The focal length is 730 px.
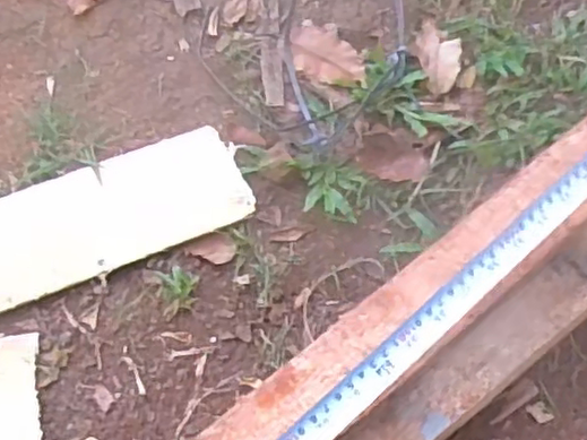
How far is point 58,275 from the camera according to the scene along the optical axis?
1.918ft

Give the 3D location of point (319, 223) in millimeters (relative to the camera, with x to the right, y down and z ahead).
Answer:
(22, 3, 625)

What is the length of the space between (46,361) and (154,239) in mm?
127

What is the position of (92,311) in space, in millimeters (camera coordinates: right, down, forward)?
(-163, 74, 586)

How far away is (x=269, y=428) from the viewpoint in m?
0.467

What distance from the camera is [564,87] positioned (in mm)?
656

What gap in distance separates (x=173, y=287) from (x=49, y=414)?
0.134 m

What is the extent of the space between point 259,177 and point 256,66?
113mm

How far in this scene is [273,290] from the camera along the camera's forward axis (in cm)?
59.3

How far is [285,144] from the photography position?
0.644m

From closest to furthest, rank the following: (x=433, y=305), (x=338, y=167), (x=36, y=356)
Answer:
(x=433, y=305)
(x=36, y=356)
(x=338, y=167)

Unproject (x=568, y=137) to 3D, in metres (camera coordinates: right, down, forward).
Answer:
(0.208, -0.063, 0.560)

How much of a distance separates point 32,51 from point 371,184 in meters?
0.344

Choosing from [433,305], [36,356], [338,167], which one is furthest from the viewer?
[338,167]

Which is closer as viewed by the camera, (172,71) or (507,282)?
(507,282)

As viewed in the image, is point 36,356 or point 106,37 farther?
point 106,37

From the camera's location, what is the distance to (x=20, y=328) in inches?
22.74

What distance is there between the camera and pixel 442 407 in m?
0.508

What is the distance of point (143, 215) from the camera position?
0.604 metres

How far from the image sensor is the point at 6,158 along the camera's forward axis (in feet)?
2.079

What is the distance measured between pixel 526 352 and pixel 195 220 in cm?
27.6

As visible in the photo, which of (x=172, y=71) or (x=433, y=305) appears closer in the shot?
(x=433, y=305)

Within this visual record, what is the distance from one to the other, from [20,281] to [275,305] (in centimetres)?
20.6
